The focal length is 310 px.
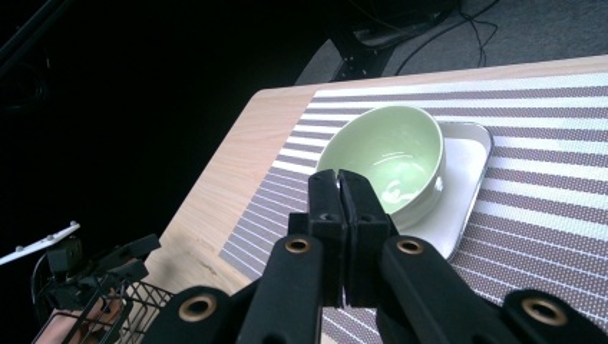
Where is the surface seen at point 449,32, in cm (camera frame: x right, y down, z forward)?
(66.8, -63.9, 141.8)

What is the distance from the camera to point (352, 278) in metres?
0.079

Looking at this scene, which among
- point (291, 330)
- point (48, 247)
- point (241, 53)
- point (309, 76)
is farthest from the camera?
point (309, 76)

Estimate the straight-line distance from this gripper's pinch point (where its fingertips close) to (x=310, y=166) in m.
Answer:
0.309

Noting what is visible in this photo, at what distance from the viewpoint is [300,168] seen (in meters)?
0.432

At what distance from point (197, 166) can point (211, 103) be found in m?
0.257

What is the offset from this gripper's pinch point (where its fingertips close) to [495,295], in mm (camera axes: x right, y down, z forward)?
(129, 83, 111)

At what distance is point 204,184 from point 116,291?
0.805 ft

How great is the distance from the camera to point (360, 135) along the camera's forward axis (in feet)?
1.044

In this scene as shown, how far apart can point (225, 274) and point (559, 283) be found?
345 millimetres

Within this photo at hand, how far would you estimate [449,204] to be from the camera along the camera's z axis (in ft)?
0.910

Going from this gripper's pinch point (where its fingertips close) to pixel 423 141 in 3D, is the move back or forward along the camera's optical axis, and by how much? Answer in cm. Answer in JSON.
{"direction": "forward", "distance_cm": 17.3}

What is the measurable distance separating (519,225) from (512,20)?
1.365 m

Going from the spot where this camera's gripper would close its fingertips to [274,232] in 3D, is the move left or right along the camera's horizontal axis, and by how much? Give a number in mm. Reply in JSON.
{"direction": "left", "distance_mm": 46}

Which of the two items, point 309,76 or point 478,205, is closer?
point 478,205

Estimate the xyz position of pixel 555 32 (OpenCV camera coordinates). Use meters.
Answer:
(0.894, -0.495, 1.098)

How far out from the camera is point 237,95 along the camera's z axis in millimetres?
1316

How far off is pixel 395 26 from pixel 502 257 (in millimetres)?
1604

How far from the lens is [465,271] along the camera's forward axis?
24.3 cm

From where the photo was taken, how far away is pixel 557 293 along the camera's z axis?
20.4 centimetres

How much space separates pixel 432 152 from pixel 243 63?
1.179 m

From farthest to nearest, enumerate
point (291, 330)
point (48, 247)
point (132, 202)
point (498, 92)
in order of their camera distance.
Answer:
1. point (132, 202)
2. point (48, 247)
3. point (498, 92)
4. point (291, 330)

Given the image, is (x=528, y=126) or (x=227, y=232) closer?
(x=528, y=126)

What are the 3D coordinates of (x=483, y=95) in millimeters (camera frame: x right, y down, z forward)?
(186, -79, 319)

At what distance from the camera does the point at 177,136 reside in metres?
1.157

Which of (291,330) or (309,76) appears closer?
(291,330)

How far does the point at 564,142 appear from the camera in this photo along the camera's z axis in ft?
0.822
